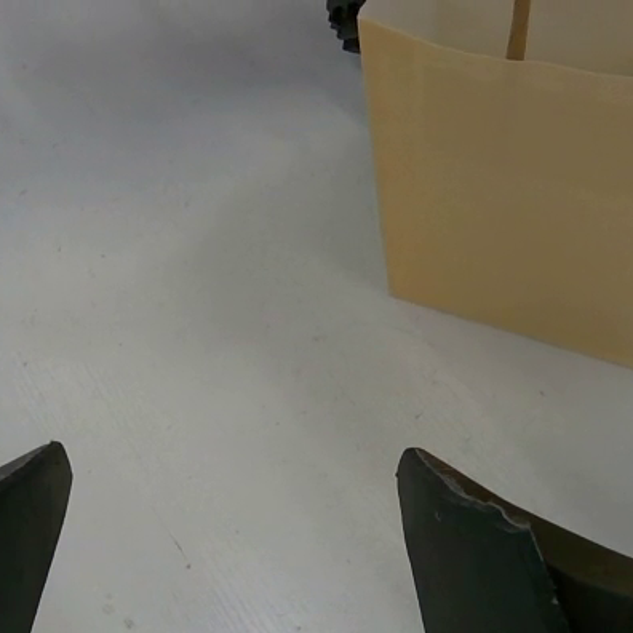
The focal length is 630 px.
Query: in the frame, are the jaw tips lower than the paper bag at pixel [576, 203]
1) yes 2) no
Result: 1
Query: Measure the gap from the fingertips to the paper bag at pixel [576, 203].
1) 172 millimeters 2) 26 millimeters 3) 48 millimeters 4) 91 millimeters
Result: 1
